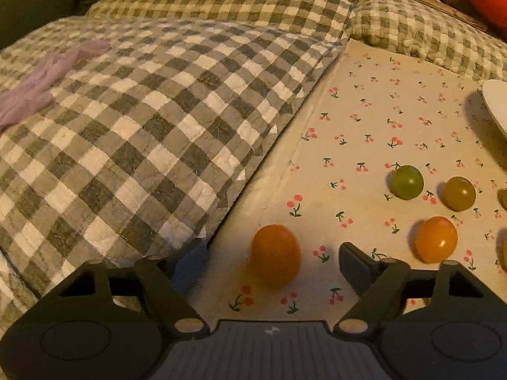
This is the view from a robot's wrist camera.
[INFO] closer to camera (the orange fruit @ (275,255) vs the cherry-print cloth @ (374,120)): The orange fruit.
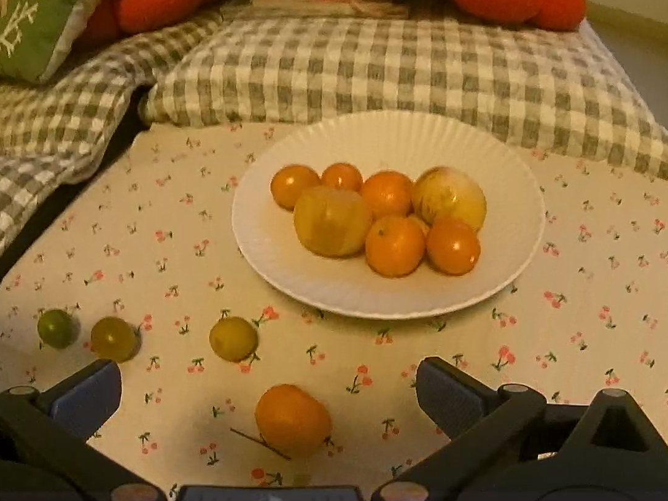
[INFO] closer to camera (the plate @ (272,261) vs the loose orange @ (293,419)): The loose orange.
